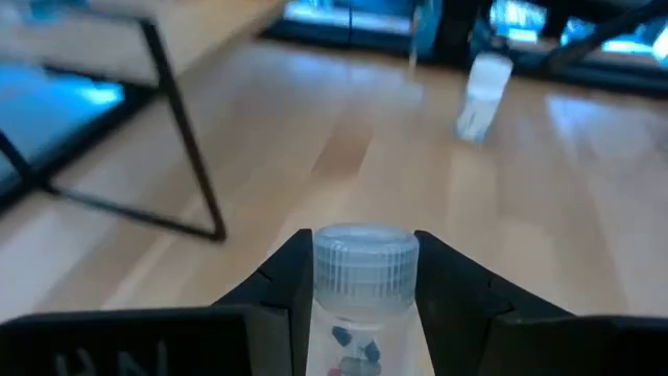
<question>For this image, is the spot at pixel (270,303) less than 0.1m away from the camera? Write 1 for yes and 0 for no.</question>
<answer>1</answer>
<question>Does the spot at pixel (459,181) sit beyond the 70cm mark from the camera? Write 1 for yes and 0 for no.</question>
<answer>0</answer>
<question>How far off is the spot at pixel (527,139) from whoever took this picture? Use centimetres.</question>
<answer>40.5cm, roughly.</answer>
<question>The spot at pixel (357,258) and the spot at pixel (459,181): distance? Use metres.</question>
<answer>Just about 0.294m.</answer>
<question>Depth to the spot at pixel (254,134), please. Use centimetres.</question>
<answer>39.8cm.</answer>
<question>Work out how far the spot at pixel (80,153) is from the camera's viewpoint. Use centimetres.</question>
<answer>Close to 36.2cm.</answer>
